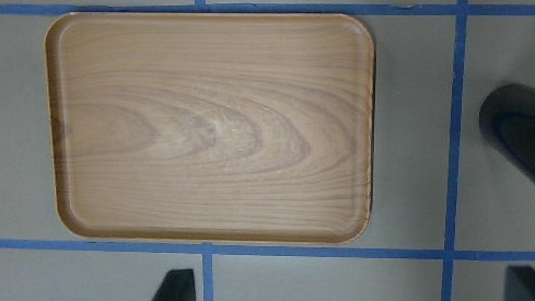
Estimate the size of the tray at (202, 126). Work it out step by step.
Real size: about 31.2 cm
Edges: (52, 126), (371, 129)
Size in pixels = sqrt((371 - 52)^2 + (129 - 126)^2) = 319 px
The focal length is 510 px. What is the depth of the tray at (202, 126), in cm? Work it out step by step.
Depth = focal length * real size / size in pixels = 510 * 31.2 / 319 = 49.9 cm
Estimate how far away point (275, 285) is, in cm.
51.7
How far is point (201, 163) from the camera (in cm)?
49.8
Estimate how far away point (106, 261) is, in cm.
52.1
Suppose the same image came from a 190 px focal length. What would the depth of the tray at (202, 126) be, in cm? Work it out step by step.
Depth = focal length * real size / size in pixels = 190 * 31.2 / 319 = 18.6 cm
